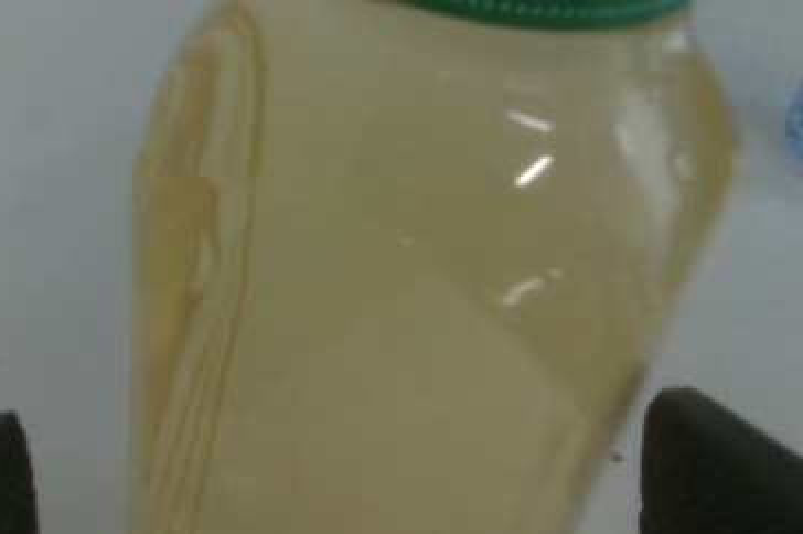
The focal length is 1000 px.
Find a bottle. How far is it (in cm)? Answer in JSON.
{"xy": [393, 274], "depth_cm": 30.1}
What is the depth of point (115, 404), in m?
0.244
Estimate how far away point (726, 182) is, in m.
0.360
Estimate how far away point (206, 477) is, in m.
0.231
